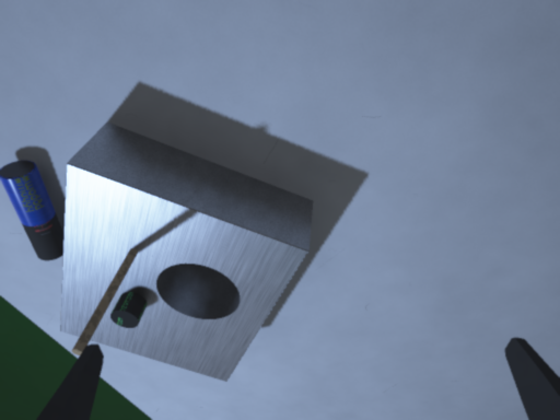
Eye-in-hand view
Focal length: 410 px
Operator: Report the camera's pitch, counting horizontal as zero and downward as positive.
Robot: approximately 51 degrees
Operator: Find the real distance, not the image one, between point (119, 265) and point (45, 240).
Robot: approximately 3 inches
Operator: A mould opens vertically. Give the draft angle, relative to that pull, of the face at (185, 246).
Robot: approximately 90 degrees
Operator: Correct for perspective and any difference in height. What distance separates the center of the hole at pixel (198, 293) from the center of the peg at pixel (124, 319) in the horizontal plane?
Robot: approximately 2 inches
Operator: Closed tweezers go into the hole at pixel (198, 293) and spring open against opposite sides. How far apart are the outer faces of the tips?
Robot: approximately 2 inches
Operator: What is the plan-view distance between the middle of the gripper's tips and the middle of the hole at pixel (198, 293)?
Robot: approximately 5 inches
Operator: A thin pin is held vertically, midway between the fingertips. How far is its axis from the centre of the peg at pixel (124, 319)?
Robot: approximately 6 inches
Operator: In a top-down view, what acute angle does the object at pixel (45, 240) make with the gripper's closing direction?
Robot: approximately 88 degrees
